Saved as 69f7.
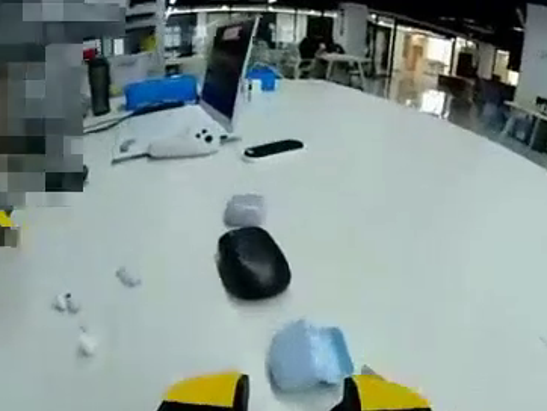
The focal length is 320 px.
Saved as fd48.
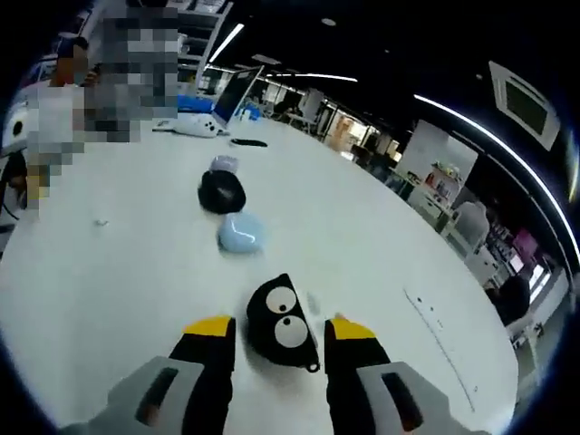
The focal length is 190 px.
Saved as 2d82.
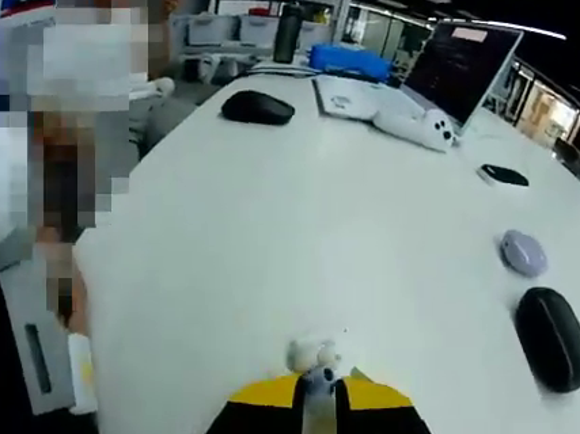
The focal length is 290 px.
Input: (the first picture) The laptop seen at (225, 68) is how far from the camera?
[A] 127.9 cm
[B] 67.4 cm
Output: B
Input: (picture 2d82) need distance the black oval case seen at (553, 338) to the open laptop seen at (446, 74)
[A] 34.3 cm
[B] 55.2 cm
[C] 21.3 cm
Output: B
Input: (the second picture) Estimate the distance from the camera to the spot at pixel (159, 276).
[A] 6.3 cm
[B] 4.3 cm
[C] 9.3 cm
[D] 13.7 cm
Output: D
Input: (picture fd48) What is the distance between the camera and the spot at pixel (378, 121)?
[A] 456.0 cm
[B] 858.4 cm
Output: A
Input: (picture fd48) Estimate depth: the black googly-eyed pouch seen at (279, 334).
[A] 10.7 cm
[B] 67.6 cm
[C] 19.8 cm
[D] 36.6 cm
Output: A
